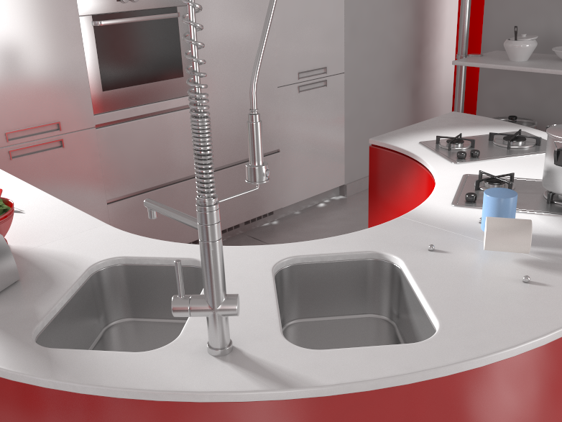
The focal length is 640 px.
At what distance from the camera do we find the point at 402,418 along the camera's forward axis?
1.15 m

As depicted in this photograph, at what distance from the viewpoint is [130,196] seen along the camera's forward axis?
329 centimetres

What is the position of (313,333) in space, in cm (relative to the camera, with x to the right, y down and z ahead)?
(8, 31, 159)

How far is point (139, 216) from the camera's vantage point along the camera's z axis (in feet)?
11.0

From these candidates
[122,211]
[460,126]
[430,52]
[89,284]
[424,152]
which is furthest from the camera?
[430,52]

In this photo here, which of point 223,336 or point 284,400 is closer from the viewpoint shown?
point 284,400

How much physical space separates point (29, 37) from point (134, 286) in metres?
1.60

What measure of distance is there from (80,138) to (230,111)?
91 cm

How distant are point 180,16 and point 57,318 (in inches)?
86.2

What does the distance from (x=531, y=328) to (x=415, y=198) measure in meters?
1.18

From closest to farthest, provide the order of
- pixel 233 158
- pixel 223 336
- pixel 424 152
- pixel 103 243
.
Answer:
pixel 223 336, pixel 103 243, pixel 424 152, pixel 233 158

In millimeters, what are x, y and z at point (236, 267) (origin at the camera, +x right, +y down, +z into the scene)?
(-107, 137, 1539)

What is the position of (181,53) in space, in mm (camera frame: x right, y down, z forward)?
(-514, -812, 3280)

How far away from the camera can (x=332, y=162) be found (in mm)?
4310

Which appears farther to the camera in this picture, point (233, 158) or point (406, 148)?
point (233, 158)

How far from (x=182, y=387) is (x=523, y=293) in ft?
2.47

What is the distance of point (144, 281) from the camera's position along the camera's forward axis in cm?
164

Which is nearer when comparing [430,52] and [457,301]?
[457,301]

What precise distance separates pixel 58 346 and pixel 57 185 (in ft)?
5.65

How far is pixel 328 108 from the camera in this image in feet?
13.6

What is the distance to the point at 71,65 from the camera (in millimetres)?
2887

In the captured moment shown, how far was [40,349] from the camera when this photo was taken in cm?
124

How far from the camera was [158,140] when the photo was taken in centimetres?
331
